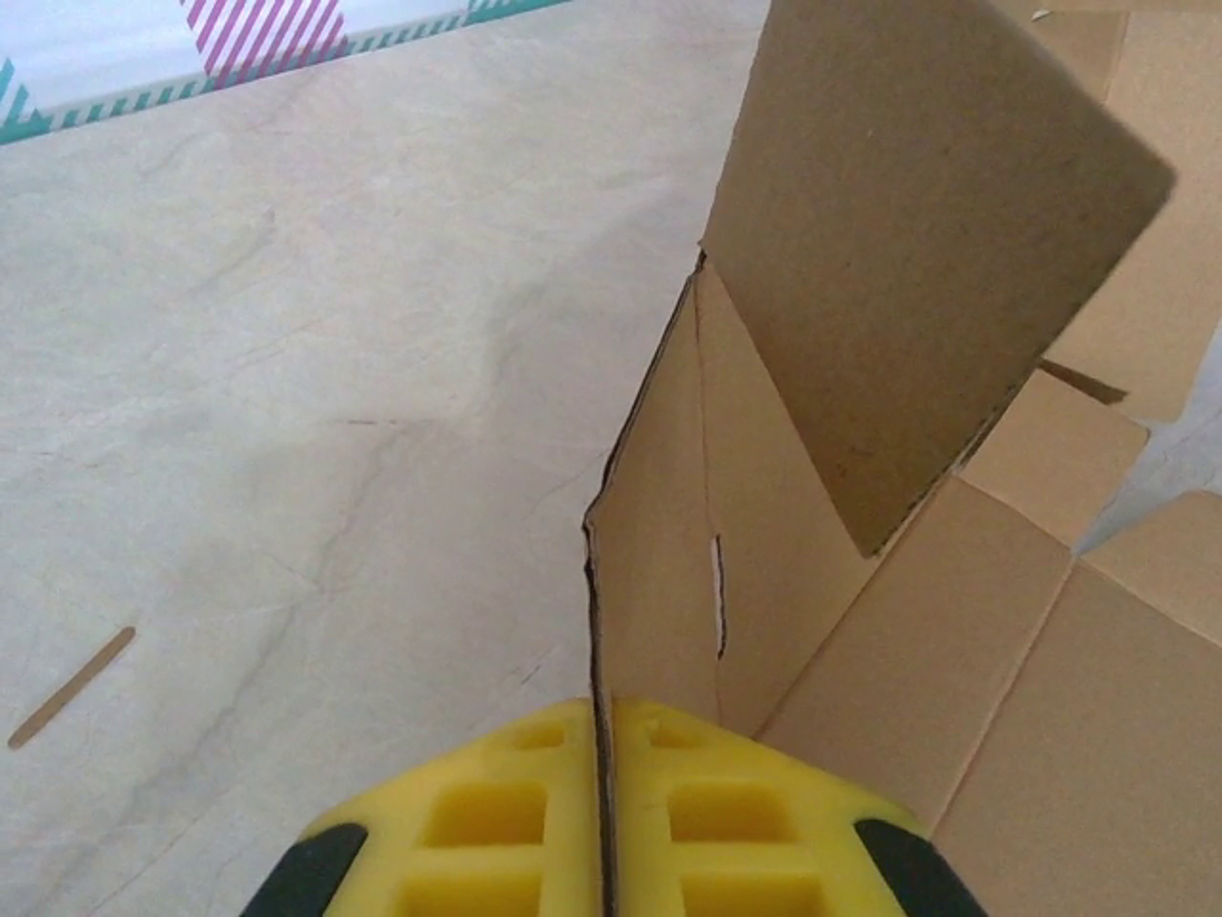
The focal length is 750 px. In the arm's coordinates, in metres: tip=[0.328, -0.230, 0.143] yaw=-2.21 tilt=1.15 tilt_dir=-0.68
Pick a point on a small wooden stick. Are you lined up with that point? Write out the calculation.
Small wooden stick: at (104, 658)
Going straight down, the gripper lands at: (568, 911)
Error right in the picture ≈ -0.137 m
Error up in the picture ≈ 0.064 m
Picture right, in the arm's axes = (cos(yaw), sin(yaw)) = (cos(-2.21), sin(-2.21)) = (-0.597, -0.803)
Picture up, in the arm's axes = (-sin(yaw), cos(yaw)) = (0.803, -0.597)
Move = error right × picture right + error up × picture up = -0.137 × (-0.597, -0.803) + 0.064 × (0.803, -0.597) = (0.133, 0.072) m
New position = tip + move = (0.328, -0.230) + (0.133, 0.072) = (0.461, -0.158) m
Length of the move = √(0.133² + 0.072²) = 0.151 m
Lined up (within 0.02 m)? 0.151 ≥ 0.02, so no
